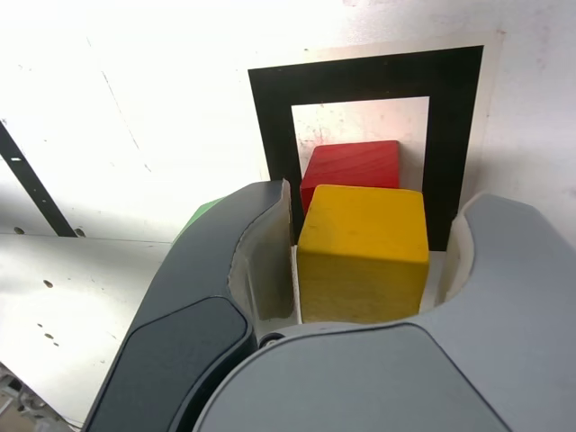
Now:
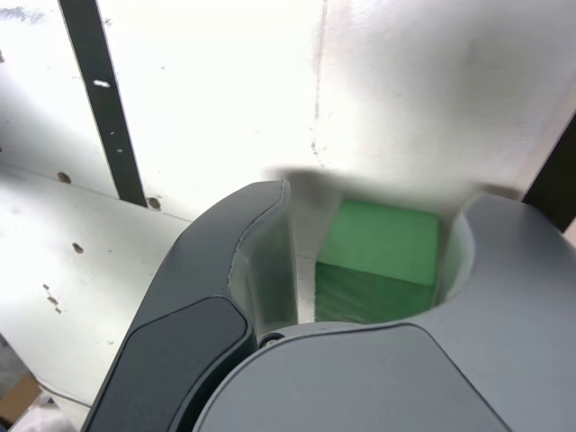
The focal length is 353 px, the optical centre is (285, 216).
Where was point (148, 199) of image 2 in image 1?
[75, 230]
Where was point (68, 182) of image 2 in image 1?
[23, 233]
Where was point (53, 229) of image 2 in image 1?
[27, 273]
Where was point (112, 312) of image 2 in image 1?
[92, 332]
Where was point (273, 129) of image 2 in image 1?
[120, 161]
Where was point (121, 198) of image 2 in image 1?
[59, 235]
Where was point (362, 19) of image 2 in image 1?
[129, 86]
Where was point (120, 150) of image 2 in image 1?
[44, 201]
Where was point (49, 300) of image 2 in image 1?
[47, 336]
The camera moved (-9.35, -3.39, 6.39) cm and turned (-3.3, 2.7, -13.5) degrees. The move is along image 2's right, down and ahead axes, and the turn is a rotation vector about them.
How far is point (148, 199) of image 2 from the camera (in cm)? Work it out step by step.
In image 1: (75, 230)
Lens distortion: small
With the camera's turn undone = (75, 230) rotated by (3.3, -2.7, 13.5) degrees = (56, 157)
Disparity in x = 56 - 148 = -92 px
Pixels from centre = 56 - 285 = -229 px
Depth = (focal length * move right - pixels from centre * move ahead) / disparity = (353 * (-9.35) - (-229) * 6.39) / (-92) = (-3300.55 - (-1463.31)) / (-92) = -1837.24 / (-92) = 20.0 cm
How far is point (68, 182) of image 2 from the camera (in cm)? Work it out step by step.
In image 1: (23, 233)
Lens distortion: small
With the camera's turn undone = (23, 233) rotated by (3.3, -2.7, 13.5) degrees = (1, 147)
Disparity in x = 1 - 68 = -67 px
Pixels from centre = 1 - 285 = -284 px
Depth = (focal length * move right - pixels from centre * move ahead) / disparity = (353 * (-9.35) - (-284) * 6.39) / (-67) = (-3300.55 - (-1814.76)) / (-67) = -1485.79 / (-67) = 22.2 cm
